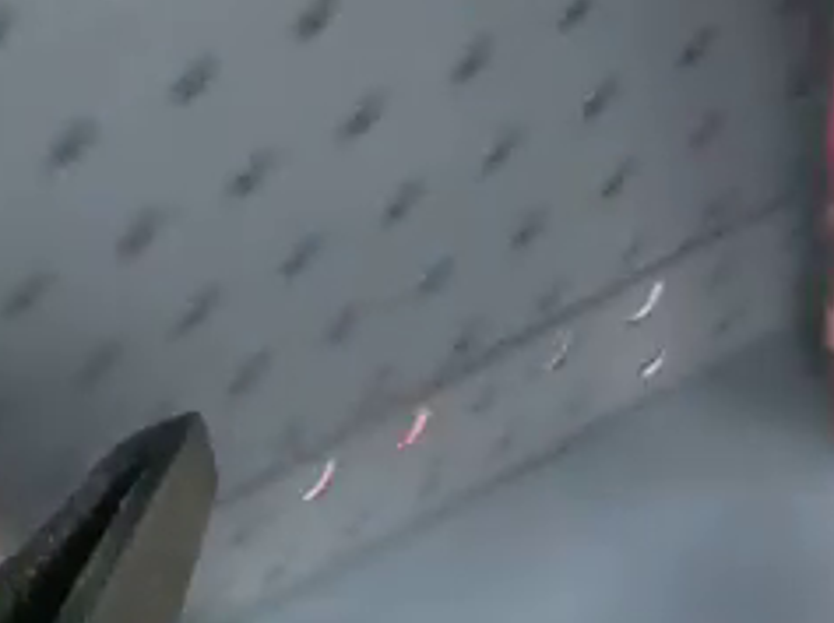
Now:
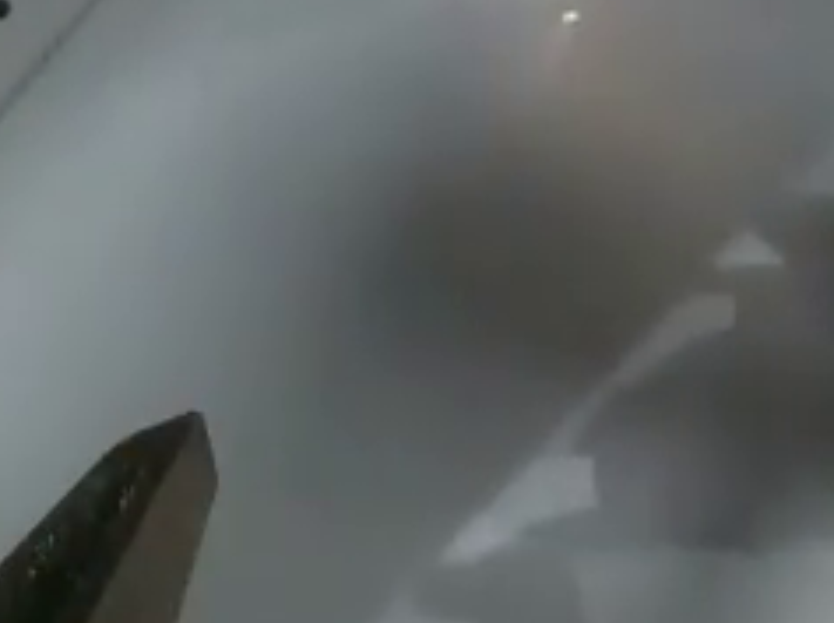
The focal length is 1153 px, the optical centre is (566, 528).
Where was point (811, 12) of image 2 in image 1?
out of view
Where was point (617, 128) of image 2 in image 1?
out of view
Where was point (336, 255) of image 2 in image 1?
out of view
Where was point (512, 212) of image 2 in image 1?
out of view
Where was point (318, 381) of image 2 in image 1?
out of view
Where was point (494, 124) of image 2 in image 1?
out of view
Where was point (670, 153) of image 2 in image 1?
out of view
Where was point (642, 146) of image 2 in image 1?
out of view
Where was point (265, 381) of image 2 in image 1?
out of view
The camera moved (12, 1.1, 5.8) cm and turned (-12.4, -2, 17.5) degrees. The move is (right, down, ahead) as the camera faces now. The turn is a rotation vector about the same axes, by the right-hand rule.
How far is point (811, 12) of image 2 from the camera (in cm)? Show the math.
Match in image 1: out of view, so can't triangulate
Estimated depth ≈ 21.9 cm
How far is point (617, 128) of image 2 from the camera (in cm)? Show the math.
Match in image 1: out of view, so can't triangulate
Estimated depth ≈ 22.5 cm
